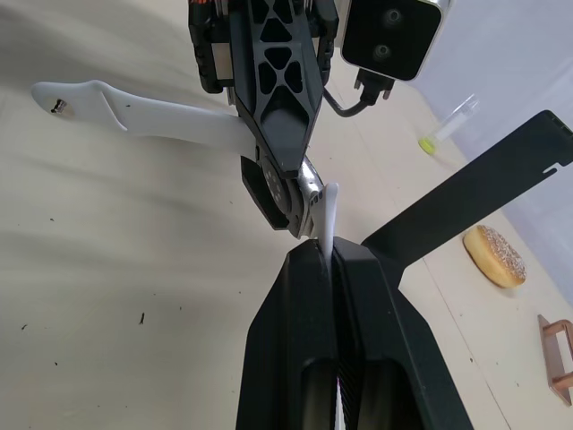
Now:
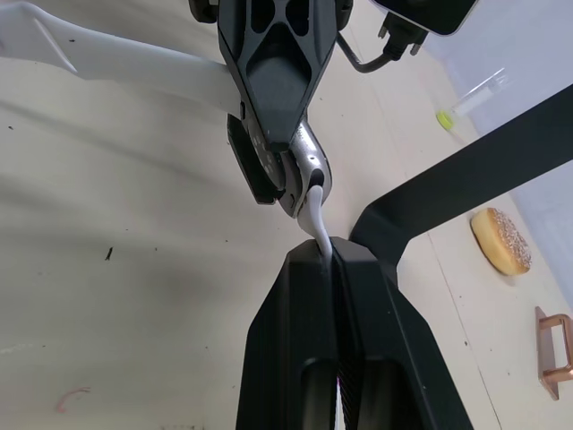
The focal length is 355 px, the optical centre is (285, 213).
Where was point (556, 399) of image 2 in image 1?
[569, 404]
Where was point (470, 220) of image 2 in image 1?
[463, 240]
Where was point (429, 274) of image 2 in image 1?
[428, 297]
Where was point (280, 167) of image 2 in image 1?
moved
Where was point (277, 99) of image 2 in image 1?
moved
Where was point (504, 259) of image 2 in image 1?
[499, 272]
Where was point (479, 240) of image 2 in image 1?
[473, 257]
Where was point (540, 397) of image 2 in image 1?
[552, 405]
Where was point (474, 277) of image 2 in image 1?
[472, 294]
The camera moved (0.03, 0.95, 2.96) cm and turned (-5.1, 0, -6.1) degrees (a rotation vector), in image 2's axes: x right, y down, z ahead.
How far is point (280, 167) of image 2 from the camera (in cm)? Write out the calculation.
In image 1: it moved, so can't triangulate
Estimated depth ≈ 9.7 cm
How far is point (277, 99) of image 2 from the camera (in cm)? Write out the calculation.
In image 1: it moved, so can't triangulate
Estimated depth ≈ 8.3 cm
